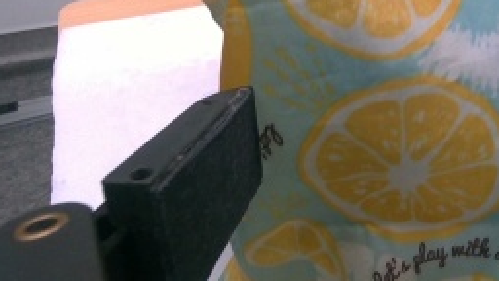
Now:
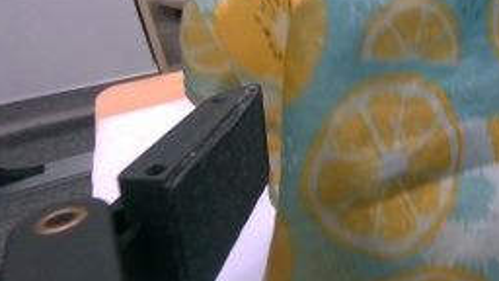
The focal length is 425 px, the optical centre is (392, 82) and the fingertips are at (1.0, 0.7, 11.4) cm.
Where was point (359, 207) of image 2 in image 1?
out of view
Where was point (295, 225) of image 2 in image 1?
[253, 5]
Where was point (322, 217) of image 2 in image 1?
out of view
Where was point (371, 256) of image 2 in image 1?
[352, 55]
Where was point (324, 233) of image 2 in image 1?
[292, 19]
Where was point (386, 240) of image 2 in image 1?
[373, 36]
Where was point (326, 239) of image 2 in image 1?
[294, 27]
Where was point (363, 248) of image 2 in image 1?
[342, 44]
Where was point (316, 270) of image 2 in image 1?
[281, 72]
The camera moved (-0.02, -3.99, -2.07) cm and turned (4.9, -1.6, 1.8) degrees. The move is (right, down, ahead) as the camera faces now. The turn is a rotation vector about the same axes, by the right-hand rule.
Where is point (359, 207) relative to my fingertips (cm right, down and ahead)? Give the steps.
In image 1: out of view, so can't triangulate
Estimated depth ≈ 10.3 cm
Right of the camera = (x − centre x) × depth ÷ focal length = (359 − 392) × 10.3 ÷ 425 = -0.8 cm
Down from the camera = (y − centre y) × depth ÷ focal length = (207 − 82) × 10.3 ÷ 425 = 3.0 cm
From the fingertips = (right, down, depth) − fingertips = (-0.8, 3.0, 10.3) − (1.0, 0.7, 11.4) = (-1.8, 2.3, -1.1) cm
Between the fingers? no
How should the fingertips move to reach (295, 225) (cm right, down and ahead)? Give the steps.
In image 1: (253, 5)
Lens distortion: small
With the camera's turn undone = (253, 5) rotated by (-4.9, 1.6, -1.8) degrees = (266, 47)
Parallax in y = 47 − 225 = -178 px
Pixels from centre = 47 − 82 = -35 px
Depth = (focal length × move down − pixels from centre × move ahead) ÷ parallax = (425 × (-3.99) − (-35) × (-2.07)) ÷ (-178) = (-1695.75 − 72.45) ÷ (-178) = -1768.2 ÷ (-178) = 9.9 cm
Right of the camera = (x − centre x) × depth ÷ focal length = (295 − 392) × 9.9 ÷ 425 = -2.3 cm
Down from the camera = (y − centre y) × depth ÷ focal length = (225 − 82) × 9.9 ÷ 425 = 3.3 cm
From the fingertips = (right, down, depth) − fingertips = (-2.3, 3.3, 9.9) − (1.0, 0.7, 11.4) = (-3.3, 2.6, -1.5) cm
Between the fingers? no
